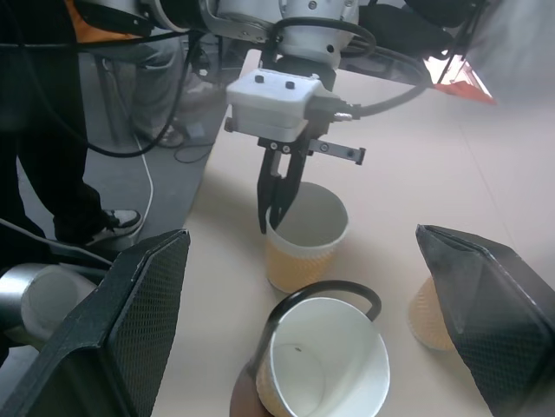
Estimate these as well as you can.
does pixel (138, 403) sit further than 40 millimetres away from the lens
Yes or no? Yes.
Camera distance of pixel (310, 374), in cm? 26.2
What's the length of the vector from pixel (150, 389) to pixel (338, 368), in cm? 19.5
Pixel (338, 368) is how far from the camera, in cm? 23.7
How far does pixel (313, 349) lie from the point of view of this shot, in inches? 9.8
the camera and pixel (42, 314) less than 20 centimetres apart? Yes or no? No.
